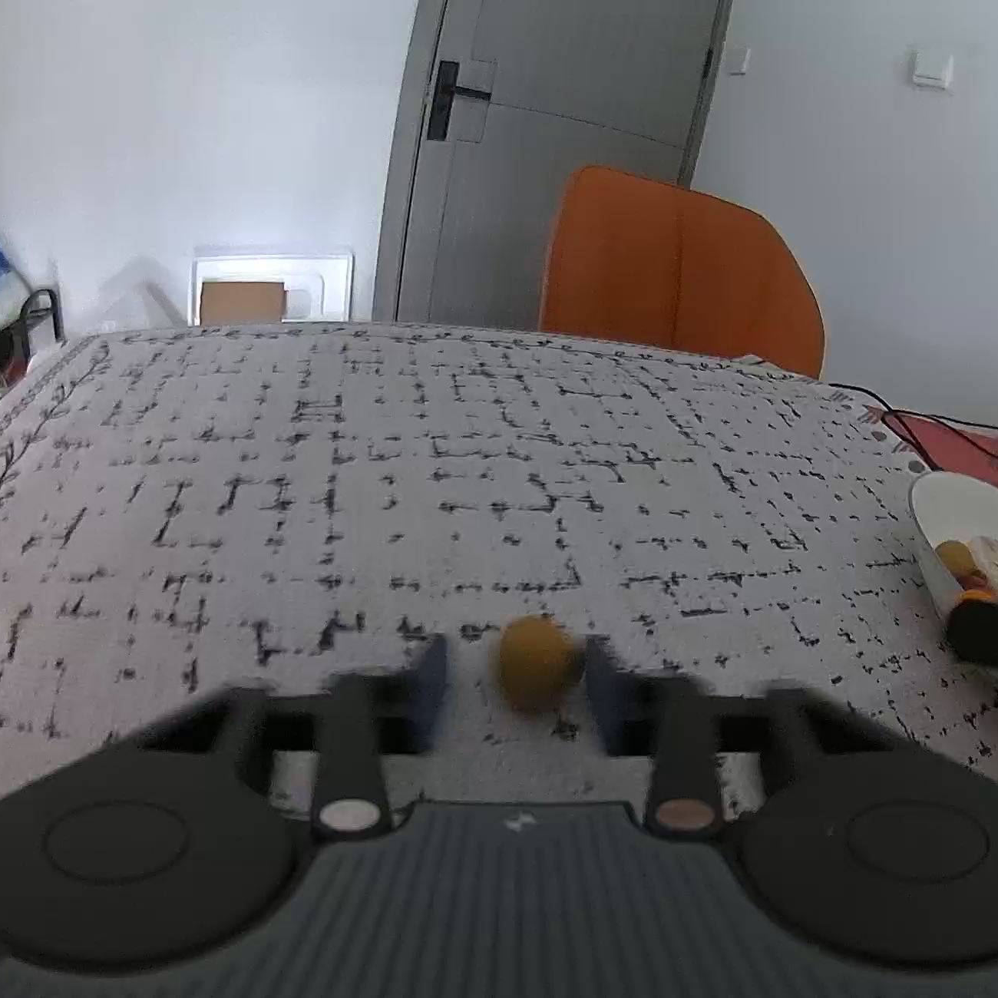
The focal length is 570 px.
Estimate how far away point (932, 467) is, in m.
0.392
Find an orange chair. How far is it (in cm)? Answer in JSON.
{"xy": [682, 269], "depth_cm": 72.6}
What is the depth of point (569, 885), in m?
0.049
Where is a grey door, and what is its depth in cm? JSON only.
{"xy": [555, 154], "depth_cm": 137.1}
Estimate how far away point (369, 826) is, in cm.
5.7
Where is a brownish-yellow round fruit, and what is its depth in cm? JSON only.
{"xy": [537, 664], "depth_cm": 15.3}
